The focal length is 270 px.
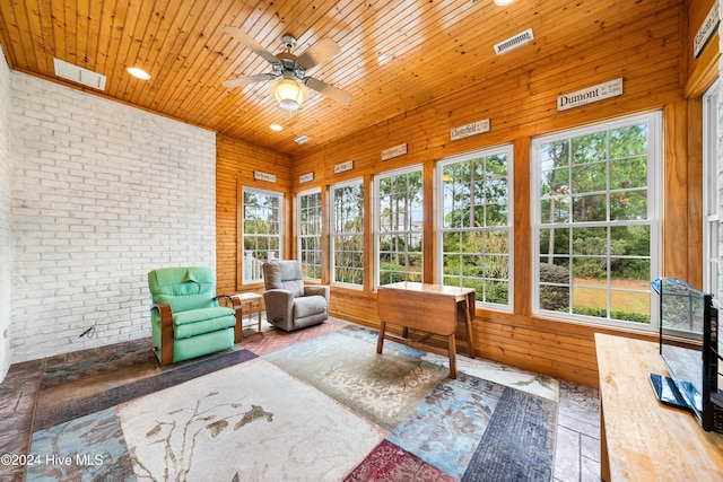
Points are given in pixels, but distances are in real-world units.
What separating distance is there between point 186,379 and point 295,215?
355 centimetres

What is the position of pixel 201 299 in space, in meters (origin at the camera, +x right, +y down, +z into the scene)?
(-1.96, 0.72, 3.34)

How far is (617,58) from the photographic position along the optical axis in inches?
91.5

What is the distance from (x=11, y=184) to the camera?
2855 millimetres

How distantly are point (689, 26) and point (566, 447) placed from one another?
310 centimetres

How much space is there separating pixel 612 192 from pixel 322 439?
3086 mm

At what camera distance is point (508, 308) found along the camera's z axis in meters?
2.91

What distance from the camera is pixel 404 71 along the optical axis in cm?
289

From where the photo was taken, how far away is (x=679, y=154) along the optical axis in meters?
2.06

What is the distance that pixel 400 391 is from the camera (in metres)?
2.32

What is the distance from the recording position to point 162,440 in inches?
68.0

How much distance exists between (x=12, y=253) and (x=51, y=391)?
1.64 metres

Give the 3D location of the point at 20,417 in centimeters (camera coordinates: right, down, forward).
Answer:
(-248, 128, 199)

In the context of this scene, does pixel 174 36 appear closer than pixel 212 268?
Yes

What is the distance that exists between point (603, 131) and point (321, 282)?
168 inches

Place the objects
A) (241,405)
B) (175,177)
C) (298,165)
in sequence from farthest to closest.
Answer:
(298,165)
(175,177)
(241,405)

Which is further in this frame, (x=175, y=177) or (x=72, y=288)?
(x=175, y=177)

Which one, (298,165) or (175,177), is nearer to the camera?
(175,177)

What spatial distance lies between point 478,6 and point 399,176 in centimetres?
216

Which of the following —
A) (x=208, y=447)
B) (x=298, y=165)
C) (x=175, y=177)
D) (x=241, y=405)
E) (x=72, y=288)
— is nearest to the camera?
(x=208, y=447)

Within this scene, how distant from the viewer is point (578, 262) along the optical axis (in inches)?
101

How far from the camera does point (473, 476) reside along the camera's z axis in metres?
1.48

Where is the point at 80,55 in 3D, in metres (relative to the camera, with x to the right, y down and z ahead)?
(-2.75, -1.82, 2.67)
